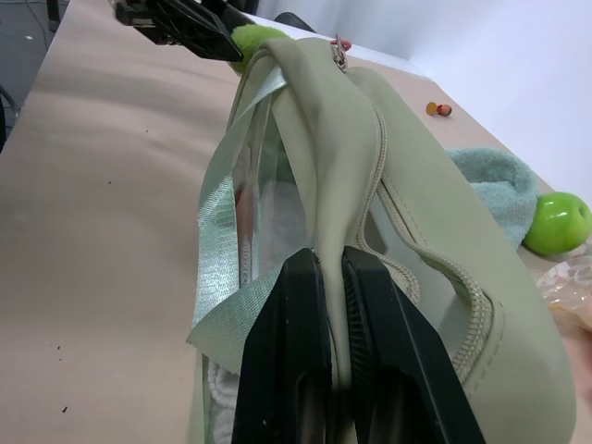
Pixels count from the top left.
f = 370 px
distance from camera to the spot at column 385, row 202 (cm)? The spot at column 385, row 202 sits about 11.4 centimetres away.
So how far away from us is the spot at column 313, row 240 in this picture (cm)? 10.3 centimetres or so.
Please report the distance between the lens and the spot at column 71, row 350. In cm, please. Looks like 18.6 centimetres.
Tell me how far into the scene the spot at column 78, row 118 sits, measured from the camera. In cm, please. 32.3 centimetres or so.
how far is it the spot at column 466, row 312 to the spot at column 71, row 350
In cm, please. 19.0 centimetres or so.
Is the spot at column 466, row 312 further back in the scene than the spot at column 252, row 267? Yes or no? No.
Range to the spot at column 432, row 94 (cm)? 79.3 centimetres.
